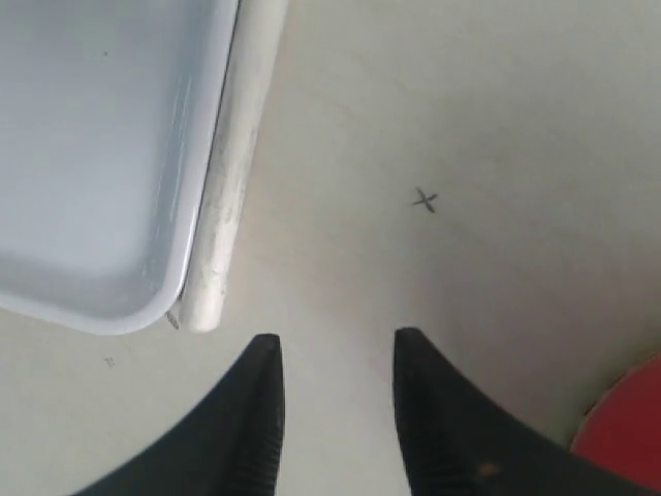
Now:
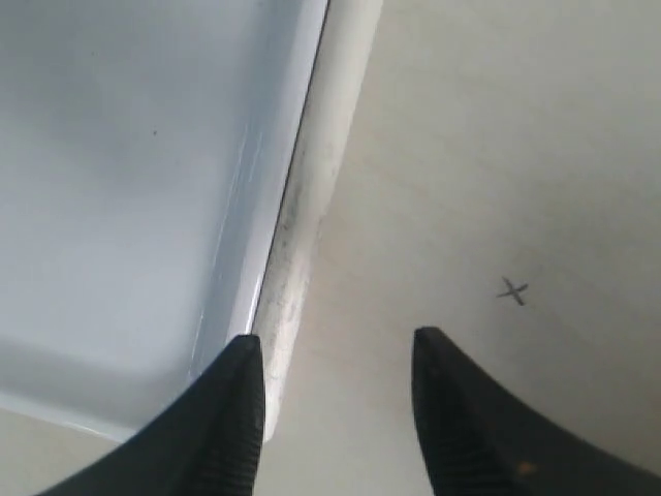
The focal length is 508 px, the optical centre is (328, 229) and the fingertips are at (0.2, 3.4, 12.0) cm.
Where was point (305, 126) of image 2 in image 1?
[235, 45]
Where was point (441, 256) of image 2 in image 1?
[362, 169]
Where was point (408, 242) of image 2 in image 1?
[333, 155]
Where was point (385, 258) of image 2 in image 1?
[312, 169]
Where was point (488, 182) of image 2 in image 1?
[403, 102]
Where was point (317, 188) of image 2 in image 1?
[249, 101]
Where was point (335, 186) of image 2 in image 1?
[266, 99]
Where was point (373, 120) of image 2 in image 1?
[299, 40]
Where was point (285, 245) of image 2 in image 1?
[221, 153]
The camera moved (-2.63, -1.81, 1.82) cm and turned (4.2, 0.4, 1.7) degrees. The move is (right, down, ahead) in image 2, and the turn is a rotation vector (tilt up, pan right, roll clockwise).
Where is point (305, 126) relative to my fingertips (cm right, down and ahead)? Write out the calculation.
In image 1: (235, 45)
Lens distortion: small
With the camera's turn undone = (235, 45) rotated by (-4.2, -0.4, -1.7) degrees = (229, 89)
Parallax in x = 229 - 305 = -76 px
Pixels from centre = 229 - 328 = -99 px
Depth = (focal length * move right - pixels from centre * move ahead) / parallax = (508 * (-2.63) - (-99) * 1.82) / (-76) = (-1336.04 - (-180.18)) / (-76) = -1155.86 / (-76) = 15.2 cm
Right of the camera = (x - centre x) * depth / focal length = (305 - 328) * 15.2 / 508 = -0.7 cm
Down from the camera = (y - centre y) * depth / focal length = (126 - 229) * 15.2 / 508 = -3.1 cm
Offset = (right, down, depth) - fingertips = (-0.7, -3.1, 15.2) - (0.2, 3.4, 12.0) = (-0.9, -6.5, 3.2) cm
Is that point where the fingertips would close? no
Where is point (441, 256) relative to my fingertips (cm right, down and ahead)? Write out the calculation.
In image 1: (362, 169)
Lens distortion: small
With the camera's turn undone = (362, 169) rotated by (-4.2, -0.4, -1.7) degrees = (357, 206)
Parallax in x = 357 - 441 = -84 px
Pixels from centre = 357 - 328 = 29 px
Depth = (focal length * move right - pixels from centre * move ahead) / parallax = (508 * (-2.63) - 29 * 1.82) / (-84) = (-1336.04 - 52.78) / (-84) = -1388.82 / (-84) = 16.5 cm
Right of the camera = (x - centre x) * depth / focal length = (441 - 328) * 16.5 / 508 = 3.7 cm
Down from the camera = (y - centre y) * depth / focal length = (256 - 229) * 16.5 / 508 = 0.9 cm
Offset = (right, down, depth) - fingertips = (3.7, 0.9, 16.5) - (0.2, 3.4, 12.0) = (3.5, -2.5, 4.5) cm
Is that point where the fingertips would close? no
